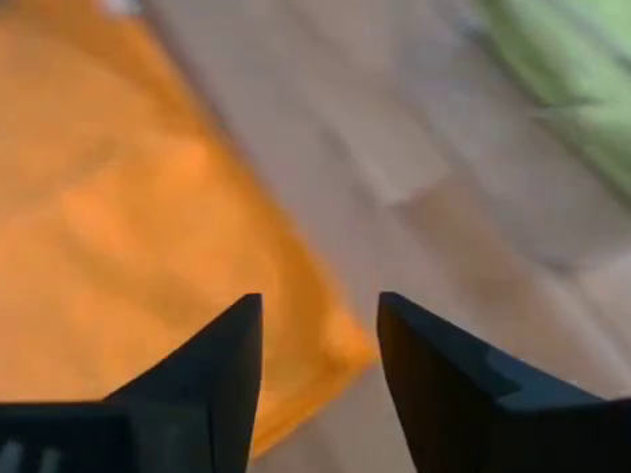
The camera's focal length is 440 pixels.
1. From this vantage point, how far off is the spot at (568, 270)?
Its depth is about 19.4 centimeters.
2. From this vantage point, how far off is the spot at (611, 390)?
Its depth is about 17.6 centimeters.
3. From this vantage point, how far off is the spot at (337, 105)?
Its depth is about 22.8 centimeters.
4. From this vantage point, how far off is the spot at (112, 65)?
Its depth is about 24.0 centimeters.
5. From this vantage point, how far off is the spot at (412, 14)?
Its depth is about 25.0 centimeters.
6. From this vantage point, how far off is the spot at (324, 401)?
Its depth is about 17.4 centimeters.
